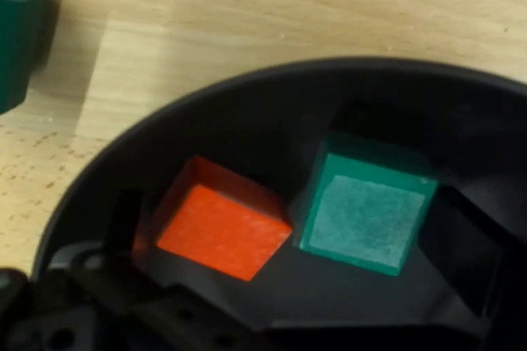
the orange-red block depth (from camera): 0.151 m
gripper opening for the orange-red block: 0.040 m
